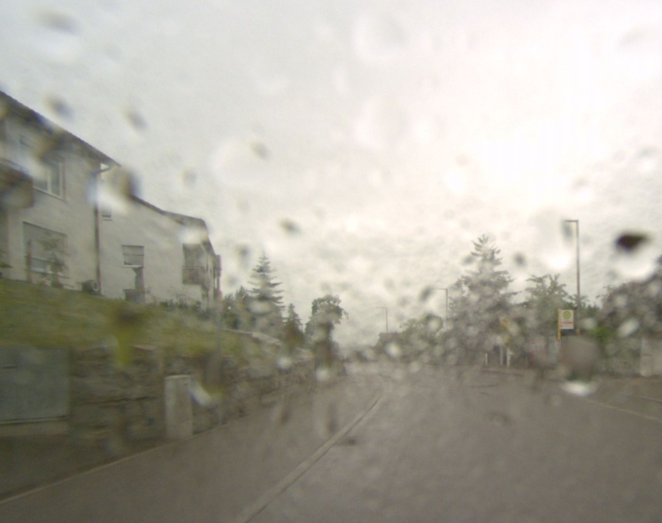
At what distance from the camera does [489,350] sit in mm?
49481

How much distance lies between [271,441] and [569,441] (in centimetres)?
536

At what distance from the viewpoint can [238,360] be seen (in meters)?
14.6

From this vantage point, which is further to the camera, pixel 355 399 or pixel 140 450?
pixel 355 399

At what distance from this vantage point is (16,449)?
7.81 meters

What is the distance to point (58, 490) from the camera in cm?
619

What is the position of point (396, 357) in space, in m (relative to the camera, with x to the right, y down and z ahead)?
(10.33, 14.41, 73.57)

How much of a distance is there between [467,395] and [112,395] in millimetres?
11341

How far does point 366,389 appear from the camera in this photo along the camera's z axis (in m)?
20.5

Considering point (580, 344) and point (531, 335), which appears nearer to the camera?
point (580, 344)

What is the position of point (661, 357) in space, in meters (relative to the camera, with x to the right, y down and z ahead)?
(12.96, 3.49, 16.40)

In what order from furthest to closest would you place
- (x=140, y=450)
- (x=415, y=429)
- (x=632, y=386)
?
(x=632, y=386) > (x=415, y=429) > (x=140, y=450)

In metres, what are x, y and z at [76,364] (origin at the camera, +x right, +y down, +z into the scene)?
(-3.61, 1.62, 8.32)

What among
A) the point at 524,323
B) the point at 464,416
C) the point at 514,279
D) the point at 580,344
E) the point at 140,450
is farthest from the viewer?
the point at 514,279

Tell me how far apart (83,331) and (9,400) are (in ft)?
11.8

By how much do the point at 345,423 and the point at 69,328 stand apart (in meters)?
5.85

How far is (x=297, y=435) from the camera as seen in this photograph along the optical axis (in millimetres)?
9608

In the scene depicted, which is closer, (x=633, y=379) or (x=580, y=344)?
(x=633, y=379)

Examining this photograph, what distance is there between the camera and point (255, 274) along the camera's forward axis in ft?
120

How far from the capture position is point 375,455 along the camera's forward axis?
24.8 feet

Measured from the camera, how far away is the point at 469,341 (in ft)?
165

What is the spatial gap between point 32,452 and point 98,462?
947mm

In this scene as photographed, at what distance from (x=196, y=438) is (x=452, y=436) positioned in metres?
4.60
